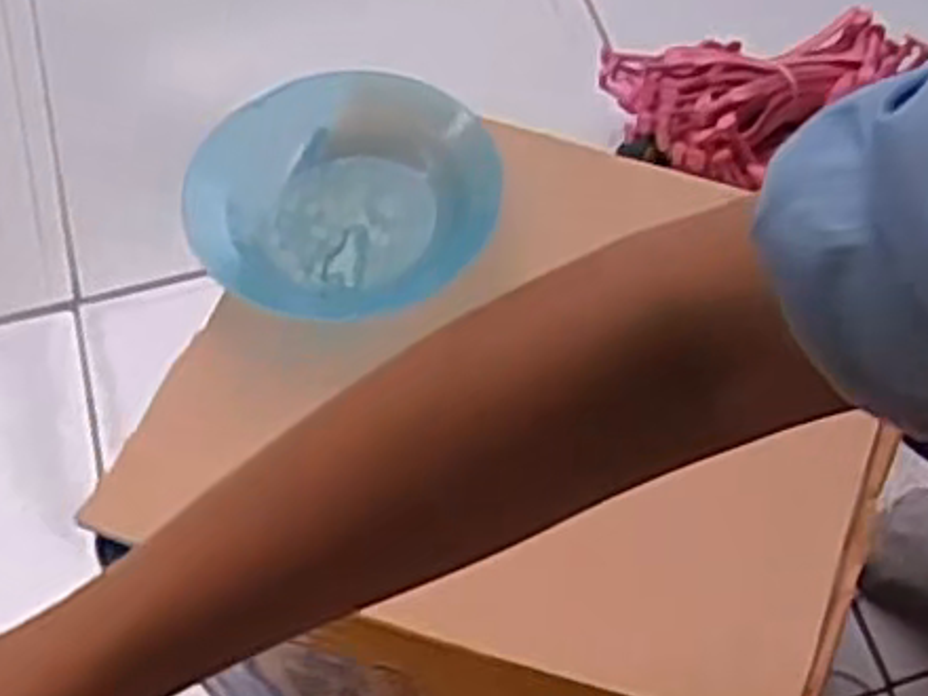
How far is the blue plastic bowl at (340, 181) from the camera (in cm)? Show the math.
Opposite edges: (181, 197), (501, 197)
Physical size ≈ 13.7 cm
Size in the image = 501 - 181 = 320 px
Focal length ≈ 1280 px
Distance from the camera = focal length * physical size / size in the image = 1280 * 13.7 / 320 = 54.8 cm
